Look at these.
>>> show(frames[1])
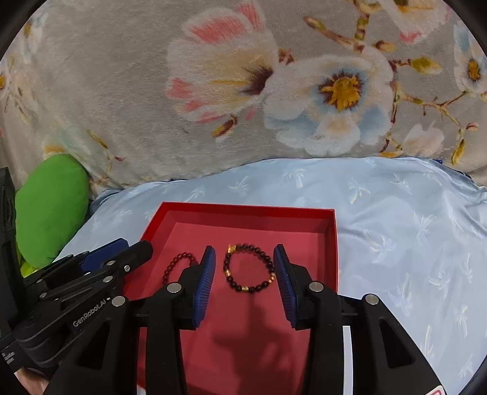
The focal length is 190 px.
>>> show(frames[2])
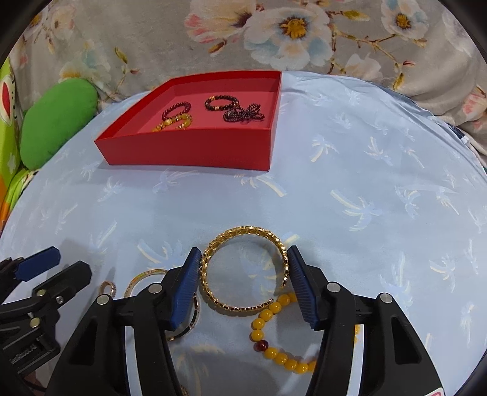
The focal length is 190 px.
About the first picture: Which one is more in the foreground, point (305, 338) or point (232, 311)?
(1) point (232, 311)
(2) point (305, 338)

(2) point (305, 338)

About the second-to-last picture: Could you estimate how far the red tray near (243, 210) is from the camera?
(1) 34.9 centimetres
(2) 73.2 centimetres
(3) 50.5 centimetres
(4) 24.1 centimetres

(4) 24.1 centimetres

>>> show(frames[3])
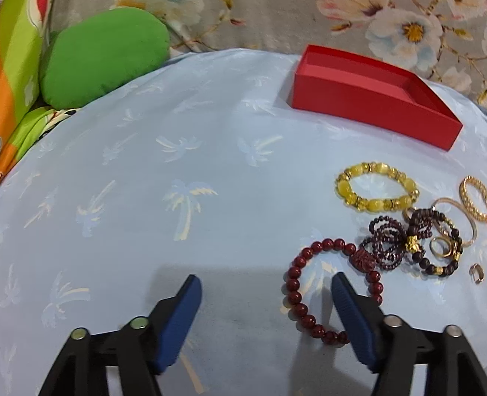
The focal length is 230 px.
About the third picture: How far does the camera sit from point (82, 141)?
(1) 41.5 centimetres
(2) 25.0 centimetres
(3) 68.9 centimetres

(2) 25.0 centimetres

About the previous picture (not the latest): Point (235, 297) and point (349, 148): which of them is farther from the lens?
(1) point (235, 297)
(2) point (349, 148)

(2) point (349, 148)

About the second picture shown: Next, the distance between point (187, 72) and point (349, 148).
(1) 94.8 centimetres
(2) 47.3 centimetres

(2) 47.3 centimetres

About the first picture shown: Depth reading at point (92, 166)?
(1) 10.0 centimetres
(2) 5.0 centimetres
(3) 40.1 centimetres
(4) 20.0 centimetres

(3) 40.1 centimetres

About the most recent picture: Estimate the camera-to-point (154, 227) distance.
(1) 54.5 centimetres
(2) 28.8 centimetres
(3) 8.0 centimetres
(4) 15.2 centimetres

(4) 15.2 centimetres

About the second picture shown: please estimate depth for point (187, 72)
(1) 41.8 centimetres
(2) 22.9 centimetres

(1) 41.8 centimetres

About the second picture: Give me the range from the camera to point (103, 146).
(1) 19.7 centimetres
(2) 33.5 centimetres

(1) 19.7 centimetres

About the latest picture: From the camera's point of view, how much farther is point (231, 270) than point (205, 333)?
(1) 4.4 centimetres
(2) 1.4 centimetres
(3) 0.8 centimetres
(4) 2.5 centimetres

(4) 2.5 centimetres

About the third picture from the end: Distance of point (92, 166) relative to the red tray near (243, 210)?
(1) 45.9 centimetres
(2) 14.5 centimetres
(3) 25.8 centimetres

(1) 45.9 centimetres

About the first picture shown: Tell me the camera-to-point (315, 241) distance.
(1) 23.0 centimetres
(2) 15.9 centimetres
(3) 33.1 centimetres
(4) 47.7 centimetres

(1) 23.0 centimetres

